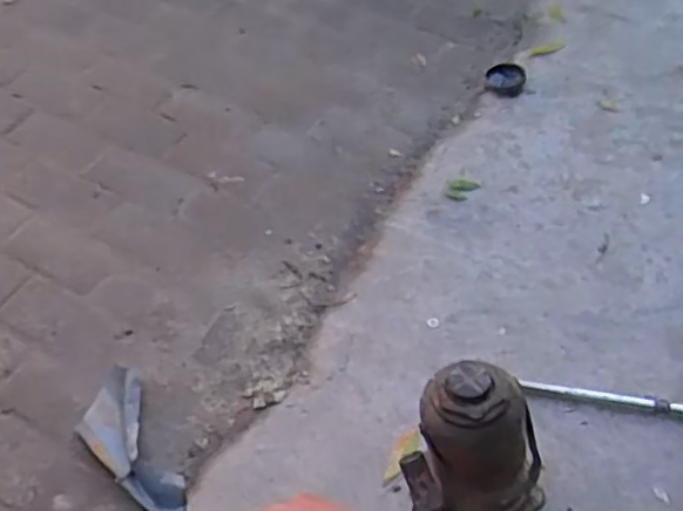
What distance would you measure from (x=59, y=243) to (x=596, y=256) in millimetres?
862

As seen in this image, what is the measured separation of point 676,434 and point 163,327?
725 mm

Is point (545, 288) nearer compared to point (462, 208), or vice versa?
point (545, 288)

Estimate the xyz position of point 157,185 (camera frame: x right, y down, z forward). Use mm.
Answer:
(-326, -124, 1299)

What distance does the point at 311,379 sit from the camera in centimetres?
105.3

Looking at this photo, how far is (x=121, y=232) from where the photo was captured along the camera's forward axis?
1.23m

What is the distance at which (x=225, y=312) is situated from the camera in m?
1.13

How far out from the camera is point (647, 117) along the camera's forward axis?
137.7 cm

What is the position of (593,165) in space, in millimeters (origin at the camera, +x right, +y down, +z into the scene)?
(436, -156, 1270)

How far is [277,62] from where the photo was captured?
1.48 meters

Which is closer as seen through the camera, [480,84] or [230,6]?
[480,84]

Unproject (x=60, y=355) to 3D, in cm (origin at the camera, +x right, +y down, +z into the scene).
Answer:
(-41.7, 14.9, 108.7)

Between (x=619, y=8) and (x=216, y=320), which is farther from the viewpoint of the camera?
(x=619, y=8)

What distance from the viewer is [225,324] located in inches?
44.08

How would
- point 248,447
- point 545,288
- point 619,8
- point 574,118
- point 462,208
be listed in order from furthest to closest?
point 619,8
point 574,118
point 462,208
point 545,288
point 248,447

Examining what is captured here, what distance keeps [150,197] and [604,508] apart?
0.87 m

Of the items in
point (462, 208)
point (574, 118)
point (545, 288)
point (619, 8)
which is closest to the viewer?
point (545, 288)

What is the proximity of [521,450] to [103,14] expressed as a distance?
132.1 centimetres

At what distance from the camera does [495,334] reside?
1061 mm

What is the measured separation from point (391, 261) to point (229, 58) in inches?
22.66

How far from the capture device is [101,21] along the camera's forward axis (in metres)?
1.59

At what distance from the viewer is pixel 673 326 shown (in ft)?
3.29

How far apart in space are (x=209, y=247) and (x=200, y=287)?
0.08 meters
